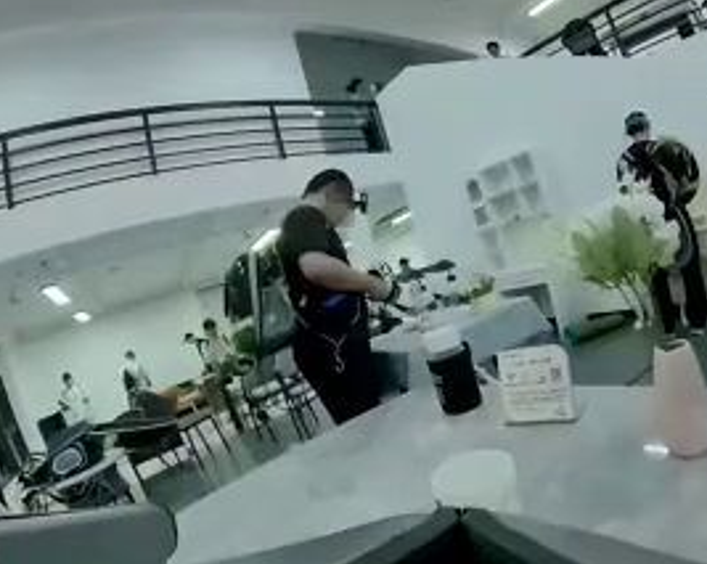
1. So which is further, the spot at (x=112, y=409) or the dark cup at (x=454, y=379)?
the spot at (x=112, y=409)
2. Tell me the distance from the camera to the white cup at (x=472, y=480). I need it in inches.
roughly 11.9 inches
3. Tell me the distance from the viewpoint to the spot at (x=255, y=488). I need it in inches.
roughly 27.1 inches
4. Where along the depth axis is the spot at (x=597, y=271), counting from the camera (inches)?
roughly 14.0 inches
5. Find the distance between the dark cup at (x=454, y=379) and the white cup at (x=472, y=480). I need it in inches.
roughly 15.9 inches
